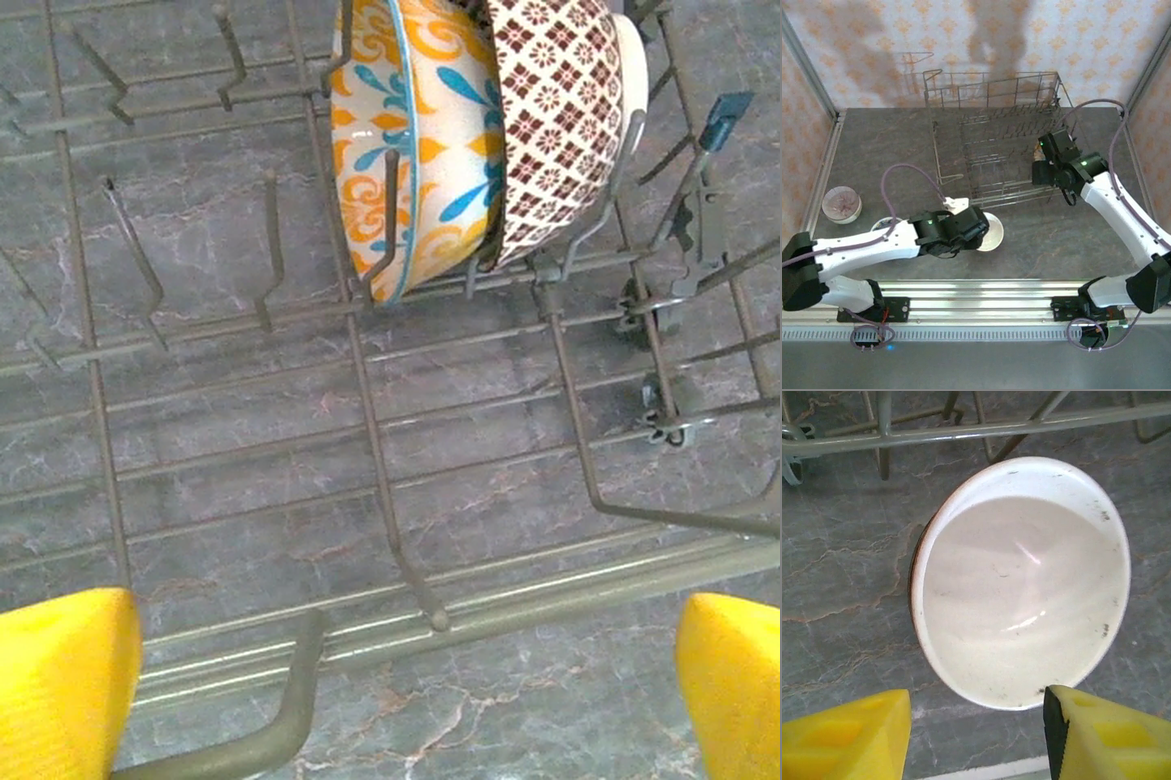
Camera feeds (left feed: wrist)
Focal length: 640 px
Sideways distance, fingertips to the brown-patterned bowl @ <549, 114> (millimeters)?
42 right
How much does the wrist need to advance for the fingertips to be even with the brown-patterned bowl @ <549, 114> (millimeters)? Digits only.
138
